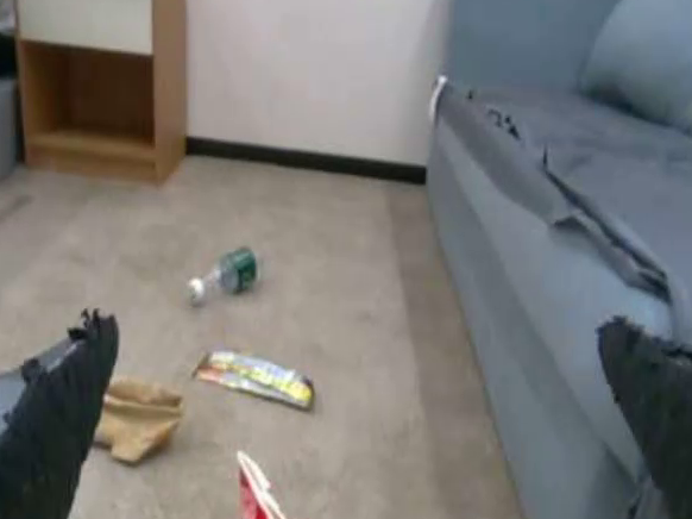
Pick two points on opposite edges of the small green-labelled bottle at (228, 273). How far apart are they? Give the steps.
Physical size ≈ 15.0 cm
Edges: (186, 288), (255, 265)
Apparent size = sqrt((255 - 186)^2 + (288 - 265)^2) = 73 px
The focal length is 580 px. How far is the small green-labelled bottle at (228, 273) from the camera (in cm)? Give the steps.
Distance from the camera = focal length * physical size / apparent size = 580 * 15.0 / 73 = 119.2 cm
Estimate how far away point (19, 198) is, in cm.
152.0
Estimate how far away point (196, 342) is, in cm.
104.8
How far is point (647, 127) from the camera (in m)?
1.159
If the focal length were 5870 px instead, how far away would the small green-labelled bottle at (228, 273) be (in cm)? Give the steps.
Distance from the camera = focal length * physical size / apparent size = 5870 * 15.0 / 73 = 1206.2 cm
